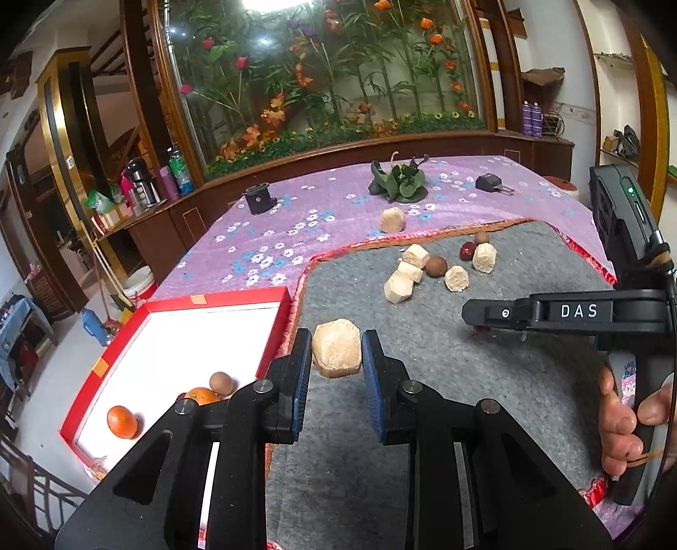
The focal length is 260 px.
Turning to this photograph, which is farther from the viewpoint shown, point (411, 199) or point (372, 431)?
point (411, 199)

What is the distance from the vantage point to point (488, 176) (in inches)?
17.91

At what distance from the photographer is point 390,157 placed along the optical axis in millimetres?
1302

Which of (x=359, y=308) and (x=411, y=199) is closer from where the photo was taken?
(x=359, y=308)

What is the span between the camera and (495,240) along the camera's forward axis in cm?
31.0

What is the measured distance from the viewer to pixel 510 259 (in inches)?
10.81

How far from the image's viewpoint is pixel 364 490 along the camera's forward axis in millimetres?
125

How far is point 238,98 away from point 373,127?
31.05 inches

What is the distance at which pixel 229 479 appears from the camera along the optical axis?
41 mm

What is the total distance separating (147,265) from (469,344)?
2.21 metres

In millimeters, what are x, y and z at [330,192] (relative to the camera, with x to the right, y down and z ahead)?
(-12, -204, 613)

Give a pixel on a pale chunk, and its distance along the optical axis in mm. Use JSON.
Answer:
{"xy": [337, 353], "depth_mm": 111}

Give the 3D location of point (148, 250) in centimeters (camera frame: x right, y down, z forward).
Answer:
(-127.3, -17.8, 144.8)

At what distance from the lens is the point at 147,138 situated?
114.2 cm

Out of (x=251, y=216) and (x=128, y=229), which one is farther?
(x=128, y=229)

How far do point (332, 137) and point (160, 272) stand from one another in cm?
145.5

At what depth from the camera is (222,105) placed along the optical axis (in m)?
1.16

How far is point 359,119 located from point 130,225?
1576 mm
